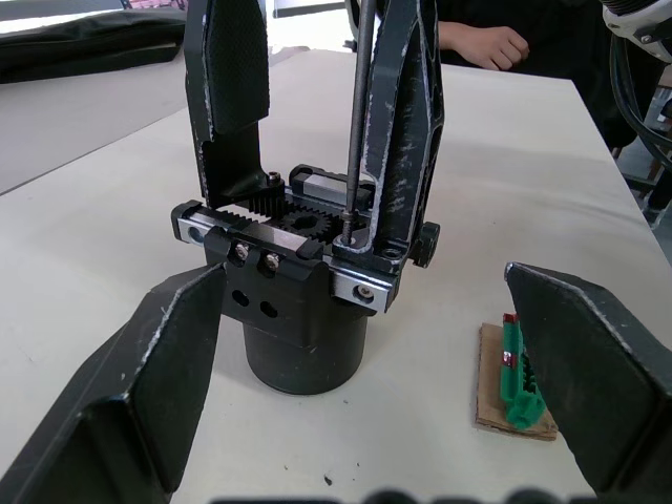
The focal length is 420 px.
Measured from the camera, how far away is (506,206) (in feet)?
0.88

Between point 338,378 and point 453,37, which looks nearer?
point 338,378

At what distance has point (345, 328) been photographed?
0.14 m

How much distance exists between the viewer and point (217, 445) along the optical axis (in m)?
0.14

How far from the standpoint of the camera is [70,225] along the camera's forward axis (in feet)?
0.76

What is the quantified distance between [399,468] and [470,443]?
2.7 centimetres

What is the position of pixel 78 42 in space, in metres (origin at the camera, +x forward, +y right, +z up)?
(0.480, -0.304, 0.244)

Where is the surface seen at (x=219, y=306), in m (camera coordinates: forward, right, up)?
(0.091, -0.025, -0.013)

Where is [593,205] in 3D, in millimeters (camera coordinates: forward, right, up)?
(272, 175, 29)

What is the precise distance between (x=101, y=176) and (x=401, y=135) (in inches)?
9.98

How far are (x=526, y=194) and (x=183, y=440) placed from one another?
275 millimetres

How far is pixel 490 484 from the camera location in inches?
5.01

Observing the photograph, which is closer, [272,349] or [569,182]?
[272,349]

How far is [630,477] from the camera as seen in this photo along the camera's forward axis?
0.201 feet

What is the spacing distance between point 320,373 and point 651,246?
8.48 inches

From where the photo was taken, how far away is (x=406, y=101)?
0.09 meters

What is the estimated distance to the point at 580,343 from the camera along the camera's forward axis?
71 mm

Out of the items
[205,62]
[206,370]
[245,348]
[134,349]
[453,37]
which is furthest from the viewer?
[453,37]

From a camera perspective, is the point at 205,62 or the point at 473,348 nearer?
the point at 205,62

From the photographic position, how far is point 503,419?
0.14 m

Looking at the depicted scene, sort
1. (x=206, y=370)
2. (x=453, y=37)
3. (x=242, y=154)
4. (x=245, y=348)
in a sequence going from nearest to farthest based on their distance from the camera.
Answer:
(x=206, y=370) < (x=242, y=154) < (x=245, y=348) < (x=453, y=37)

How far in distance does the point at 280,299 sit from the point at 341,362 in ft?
0.15

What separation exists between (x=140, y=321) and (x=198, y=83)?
0.07 metres
